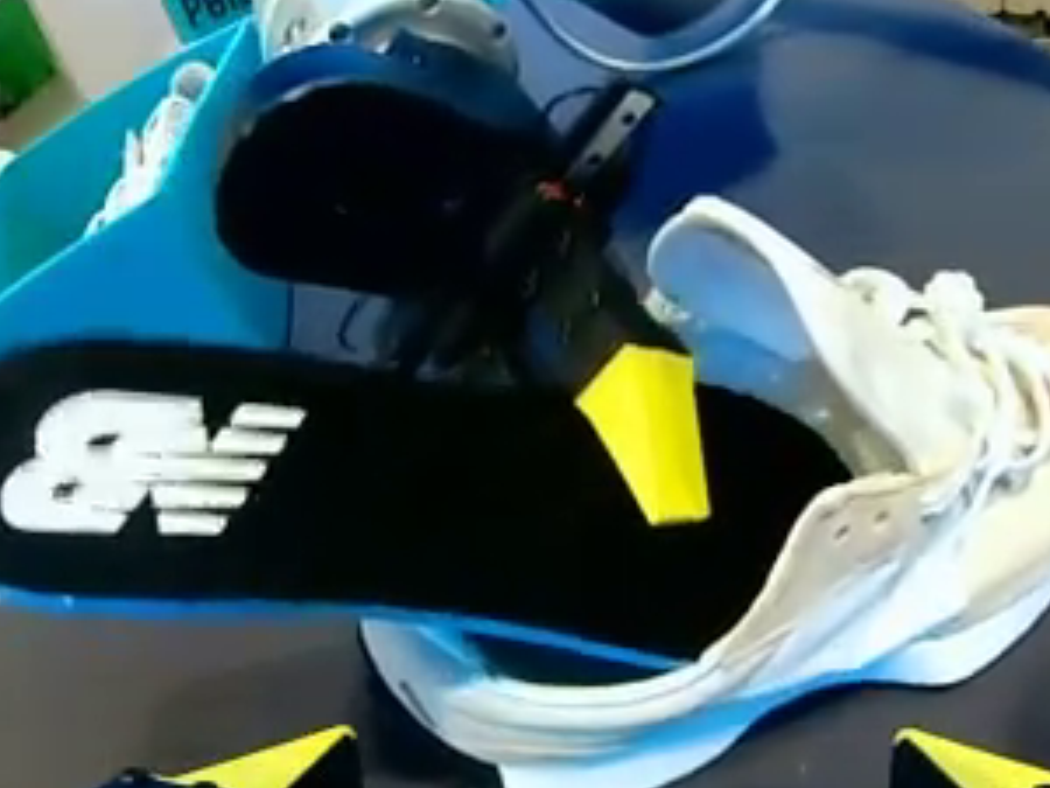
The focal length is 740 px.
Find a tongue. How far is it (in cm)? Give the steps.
Location: (719, 260)
Opposite edges: (657, 241), (951, 461)
Size in pixels = sqrt((951 - 657)^2 + (461 - 241)^2) = 367 px
Physical size: about 9.4 cm
Depth = focal length * physical size / size in pixels = 740 * 9.4 / 367 = 19.0 cm
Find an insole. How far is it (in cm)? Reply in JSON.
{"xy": [407, 495], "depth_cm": 12.8}
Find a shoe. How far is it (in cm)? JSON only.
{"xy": [981, 425], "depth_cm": 18.7}
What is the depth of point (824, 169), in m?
0.42
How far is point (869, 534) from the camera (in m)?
0.17
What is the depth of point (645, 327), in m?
0.17
